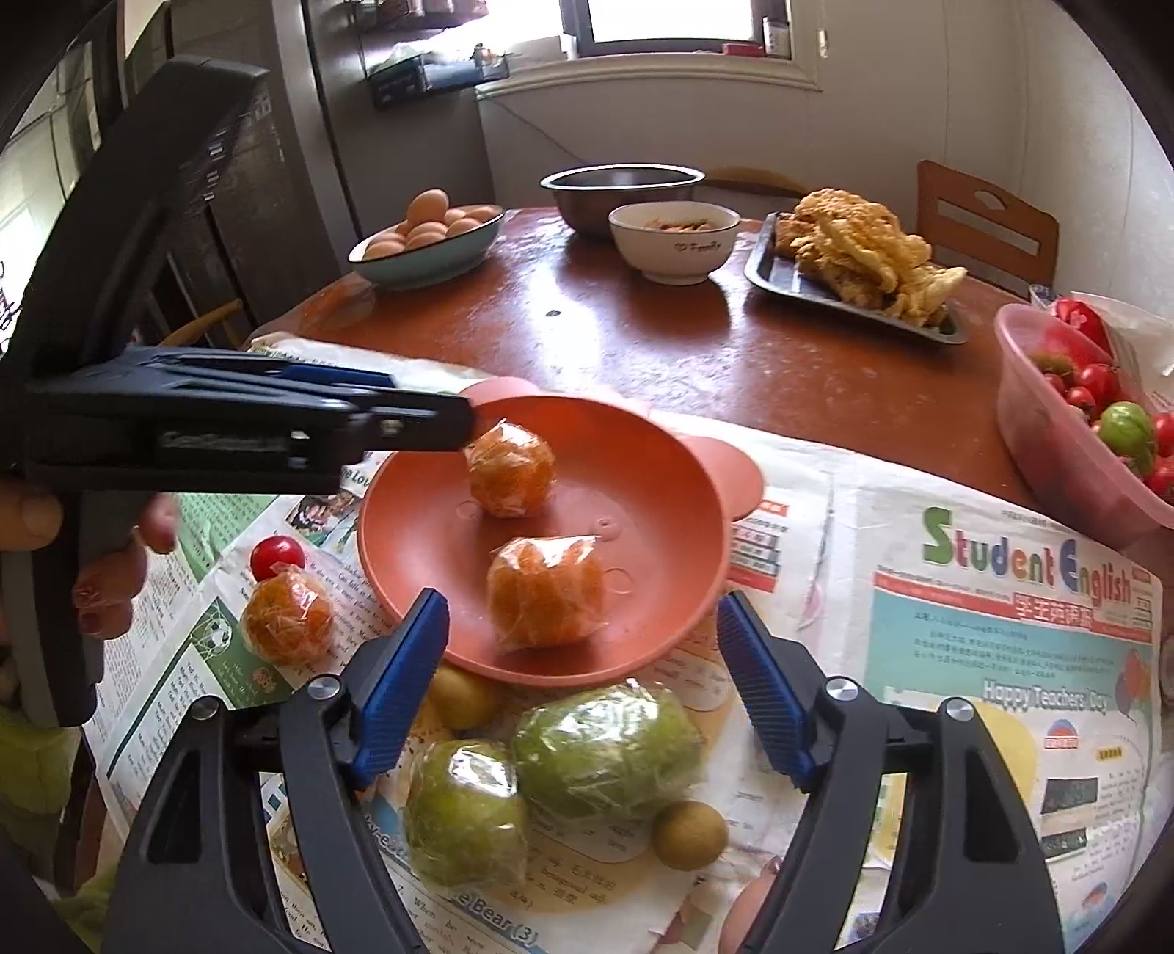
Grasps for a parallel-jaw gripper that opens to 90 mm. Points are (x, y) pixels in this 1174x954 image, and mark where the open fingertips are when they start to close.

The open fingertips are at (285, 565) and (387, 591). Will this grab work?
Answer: No

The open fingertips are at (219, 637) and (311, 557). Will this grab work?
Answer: No

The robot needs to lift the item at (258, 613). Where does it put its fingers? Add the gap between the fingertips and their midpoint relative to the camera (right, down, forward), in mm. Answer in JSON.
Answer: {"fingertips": [[263, 688], [341, 572]], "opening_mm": 67, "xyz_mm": [-124, 64, 164]}

